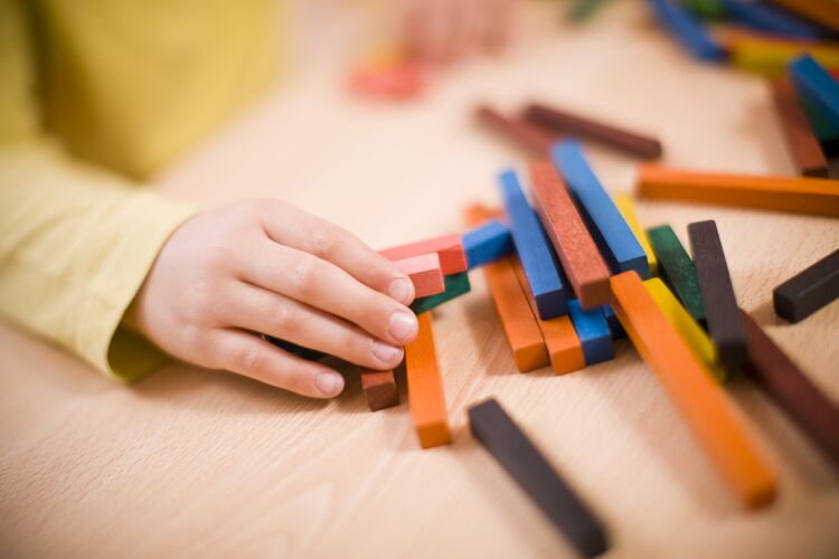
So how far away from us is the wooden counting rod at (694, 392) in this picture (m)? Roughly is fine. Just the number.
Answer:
0.23
